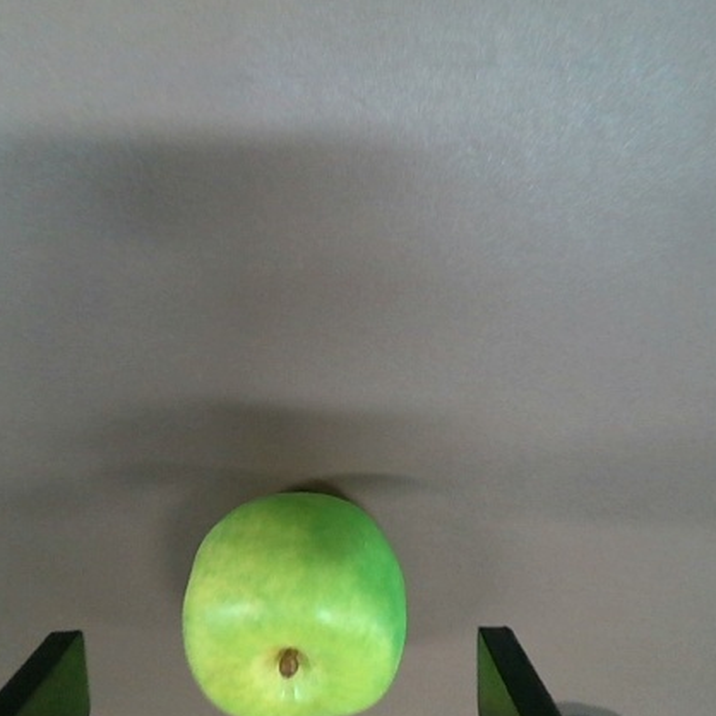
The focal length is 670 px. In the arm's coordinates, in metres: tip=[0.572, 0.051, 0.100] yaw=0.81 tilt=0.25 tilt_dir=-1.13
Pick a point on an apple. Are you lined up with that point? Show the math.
Apple: pixel (293, 612)
Spot straight below the gripper: (309, 508)
Offset right in the image: about -0.003 m
Offset up in the image: about -0.020 m
Image right, in the arm's axes = (cos(yaw), sin(yaw)) = (cos(0.81), sin(0.81)) = (0.689, 0.724)
Image up, in the arm's axes = (-sin(yaw), cos(yaw)) = (-0.724, 0.689)
Move = offset right * image right + offset up * image up = -0.003 * (0.689, 0.724) + (-0.020) * (-0.724, 0.689) = (0.012, -0.016) m
New position = tip + move = (0.572, 0.051) + (0.012, -0.016) = (0.584, 0.035) m
Distance to move = sqrt(0.012^2 + (-0.016)^2) = 0.02000 m
Lined up (within 0.02 m)? 0.02000 >= 0.02, so no
